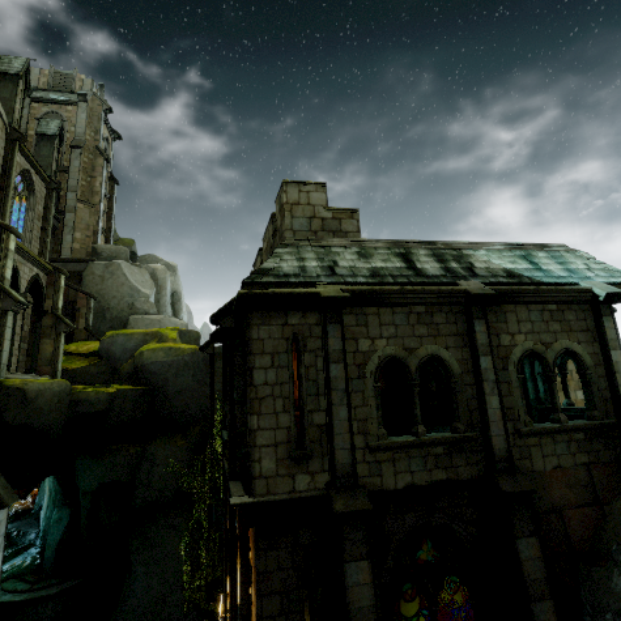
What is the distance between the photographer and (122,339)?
23193 millimetres

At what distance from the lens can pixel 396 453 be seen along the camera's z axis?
954 cm

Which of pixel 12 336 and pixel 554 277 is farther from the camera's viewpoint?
pixel 12 336

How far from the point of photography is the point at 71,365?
22.4 meters

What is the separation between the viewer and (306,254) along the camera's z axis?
1091 cm

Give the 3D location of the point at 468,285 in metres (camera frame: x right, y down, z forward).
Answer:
(4.00, -0.66, 10.56)

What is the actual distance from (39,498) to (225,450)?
1860 centimetres

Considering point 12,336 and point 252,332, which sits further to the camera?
point 12,336

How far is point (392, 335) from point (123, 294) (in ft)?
81.0

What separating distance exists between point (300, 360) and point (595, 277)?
9.03 metres

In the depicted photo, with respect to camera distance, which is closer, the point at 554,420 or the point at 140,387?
the point at 554,420

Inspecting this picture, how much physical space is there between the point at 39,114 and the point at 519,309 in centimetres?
3722

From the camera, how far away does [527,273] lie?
11.7m

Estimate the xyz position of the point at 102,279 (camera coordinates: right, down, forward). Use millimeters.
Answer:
(-14622, -2303, 29298)

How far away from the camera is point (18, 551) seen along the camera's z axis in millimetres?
23360

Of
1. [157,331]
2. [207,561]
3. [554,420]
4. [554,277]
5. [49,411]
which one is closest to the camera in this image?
[554,420]

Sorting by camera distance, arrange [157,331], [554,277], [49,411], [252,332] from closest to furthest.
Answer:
[252,332], [554,277], [49,411], [157,331]

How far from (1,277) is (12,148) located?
36.6ft

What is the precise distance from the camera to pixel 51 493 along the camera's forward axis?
73.2ft

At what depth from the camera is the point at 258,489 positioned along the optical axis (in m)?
8.87

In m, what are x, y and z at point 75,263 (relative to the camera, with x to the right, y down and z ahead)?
(-16.95, -3.48, 29.88)

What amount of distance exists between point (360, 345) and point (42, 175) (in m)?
27.0

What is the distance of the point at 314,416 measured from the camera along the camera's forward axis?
9393 mm
